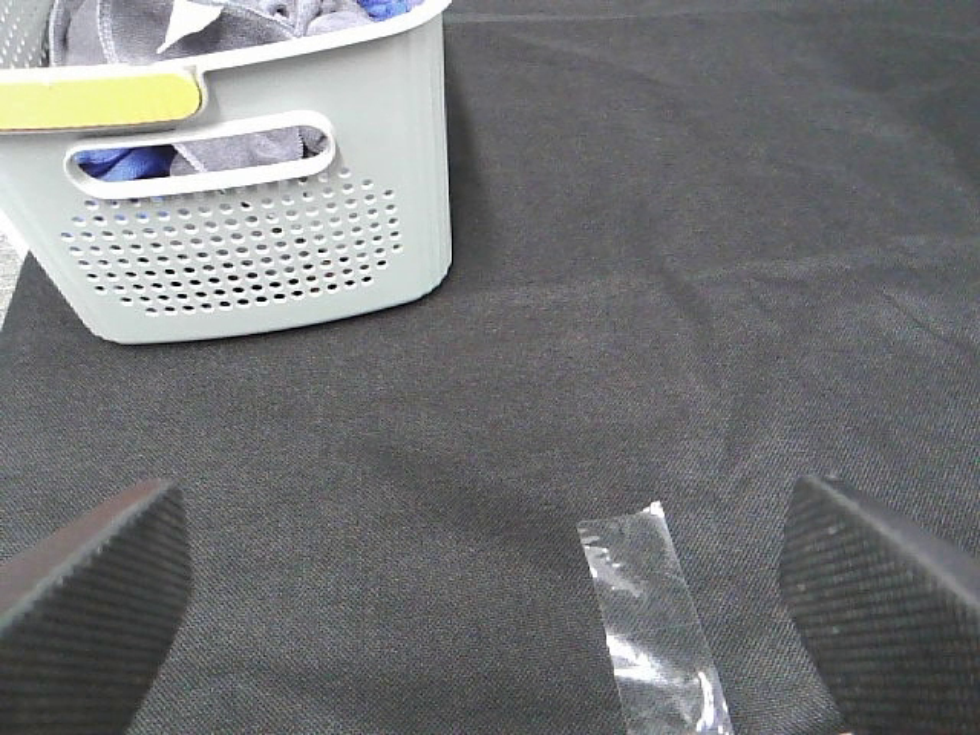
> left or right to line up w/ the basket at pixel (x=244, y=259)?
Left, judging by the image.
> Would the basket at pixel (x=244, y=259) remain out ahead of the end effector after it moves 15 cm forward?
Yes
